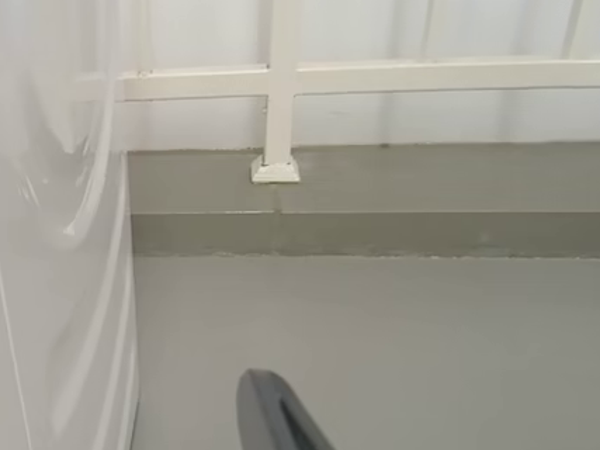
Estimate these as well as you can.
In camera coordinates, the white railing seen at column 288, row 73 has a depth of 96 centimeters.
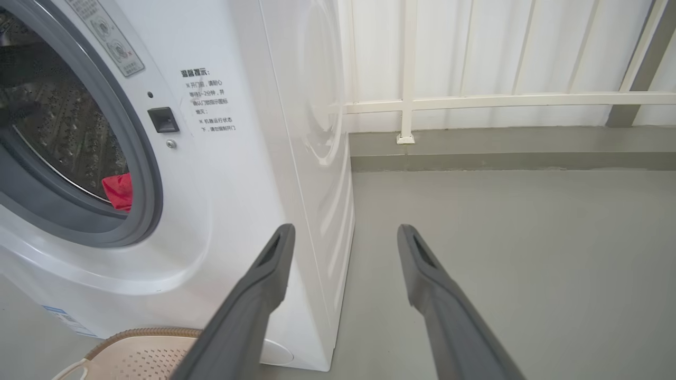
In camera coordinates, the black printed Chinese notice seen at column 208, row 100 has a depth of 18 centimeters.
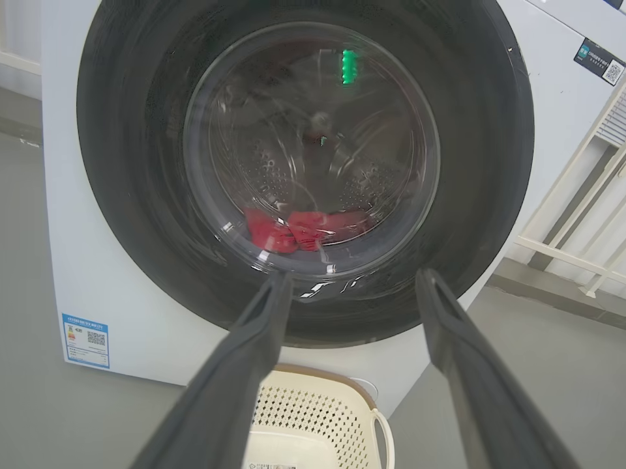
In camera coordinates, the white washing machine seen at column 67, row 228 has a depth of 43 centimeters.
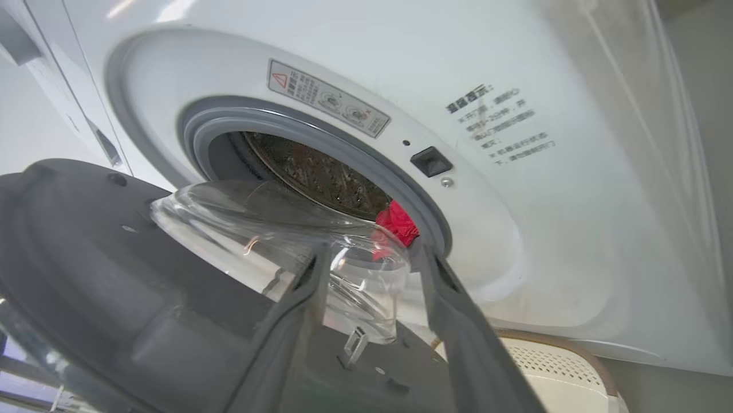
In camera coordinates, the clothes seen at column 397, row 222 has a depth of 40 centimeters.
